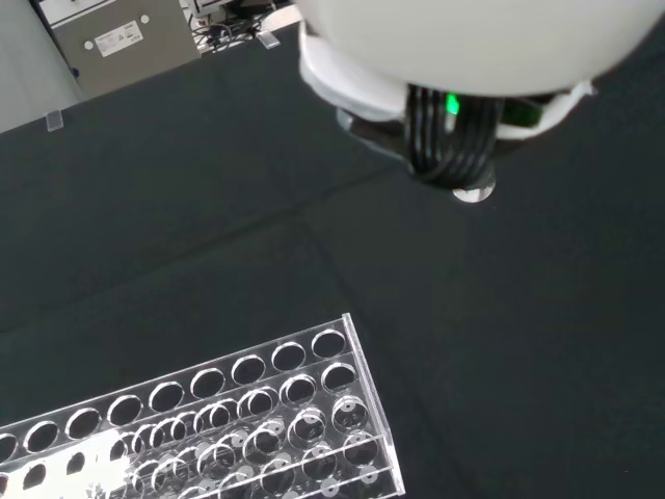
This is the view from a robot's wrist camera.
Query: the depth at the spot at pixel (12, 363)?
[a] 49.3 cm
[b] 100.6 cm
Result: [a] 49.3 cm
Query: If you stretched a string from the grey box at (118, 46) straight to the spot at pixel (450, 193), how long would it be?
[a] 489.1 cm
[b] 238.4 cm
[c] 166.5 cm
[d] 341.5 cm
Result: [c] 166.5 cm
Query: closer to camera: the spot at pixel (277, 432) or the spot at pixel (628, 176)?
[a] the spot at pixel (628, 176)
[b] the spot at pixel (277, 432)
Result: [b] the spot at pixel (277, 432)
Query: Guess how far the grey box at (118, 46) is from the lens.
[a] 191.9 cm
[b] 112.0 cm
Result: [a] 191.9 cm
